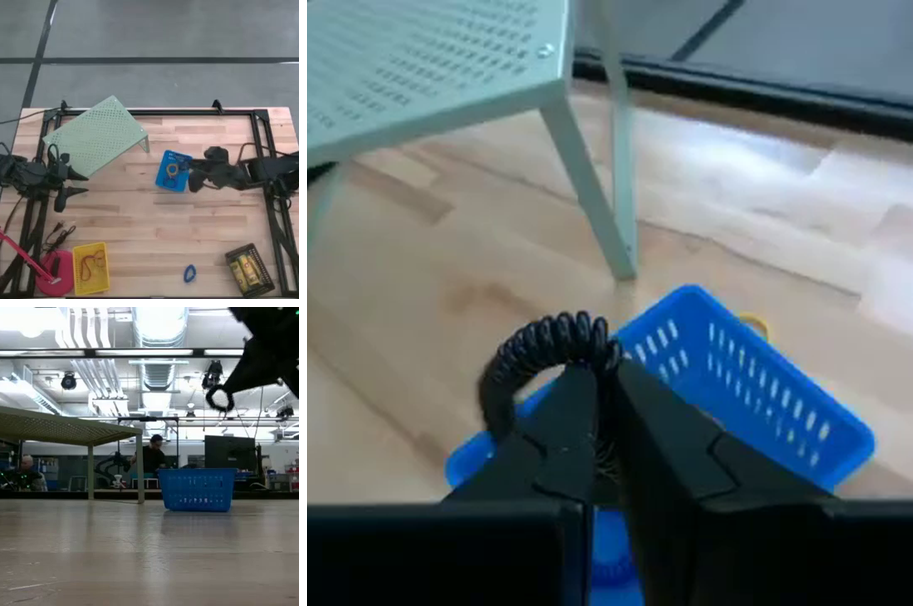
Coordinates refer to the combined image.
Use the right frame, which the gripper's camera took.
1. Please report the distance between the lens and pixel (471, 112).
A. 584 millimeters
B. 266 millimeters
B.
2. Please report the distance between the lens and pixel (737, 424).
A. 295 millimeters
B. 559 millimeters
A.
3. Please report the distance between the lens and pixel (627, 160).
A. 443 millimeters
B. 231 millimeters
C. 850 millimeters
A.
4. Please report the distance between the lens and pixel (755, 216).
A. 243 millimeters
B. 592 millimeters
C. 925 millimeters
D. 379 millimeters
D.
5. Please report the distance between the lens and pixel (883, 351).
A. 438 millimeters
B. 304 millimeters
B.
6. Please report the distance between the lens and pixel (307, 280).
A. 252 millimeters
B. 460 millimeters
B.
